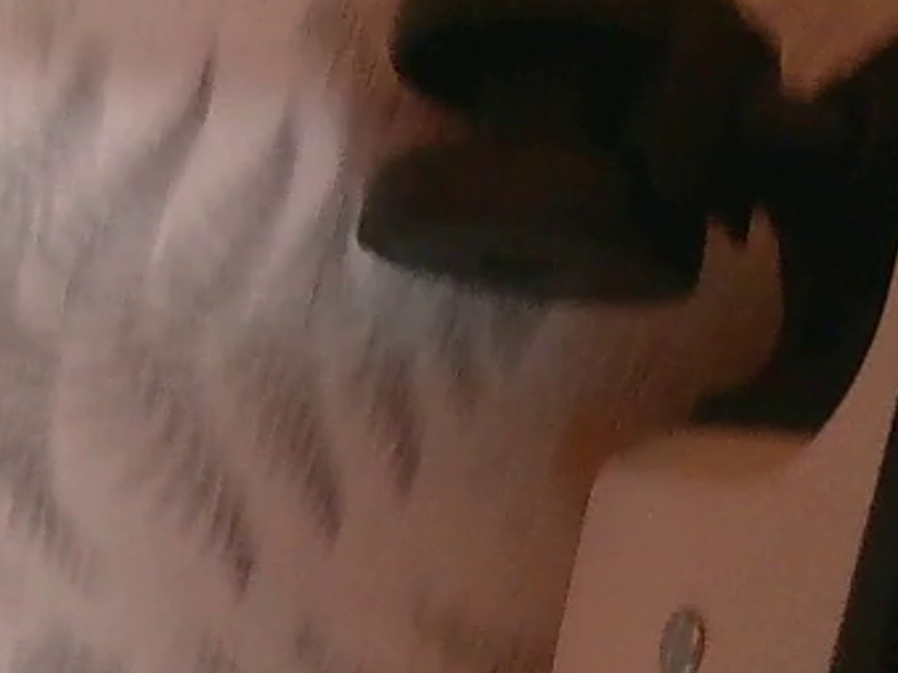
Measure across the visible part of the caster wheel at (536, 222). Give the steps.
Actual size ≈ 5.3 cm
Opposite edges: (370, 192), (701, 252)
Size in pixels = √((701 - 370)² + (252 - 192)²) = 336 px
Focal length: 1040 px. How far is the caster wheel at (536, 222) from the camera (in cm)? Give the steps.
Depth = focal length · actual size / size in pixels = 1040 · 5.3 / 336 = 16.4 cm
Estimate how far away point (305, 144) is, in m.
0.200
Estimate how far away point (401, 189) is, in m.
0.165
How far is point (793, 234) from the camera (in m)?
0.158
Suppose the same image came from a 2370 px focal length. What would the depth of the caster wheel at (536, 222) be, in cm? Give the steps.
Depth = focal length · actual size / size in pixels = 2370 · 5.3 / 336 = 37.4 cm
